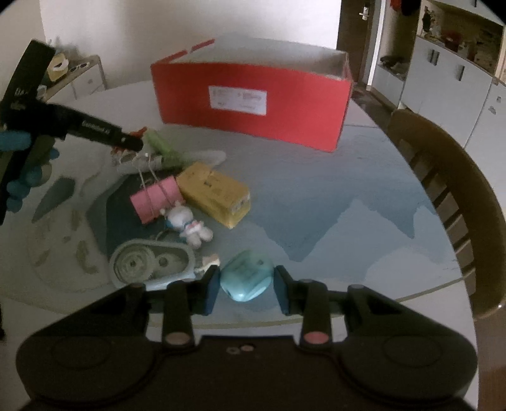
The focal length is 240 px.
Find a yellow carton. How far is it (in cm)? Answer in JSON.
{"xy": [220, 196], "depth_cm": 20.4}
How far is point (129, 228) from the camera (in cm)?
22.1
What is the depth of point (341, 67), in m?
0.349
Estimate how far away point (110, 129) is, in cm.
18.2
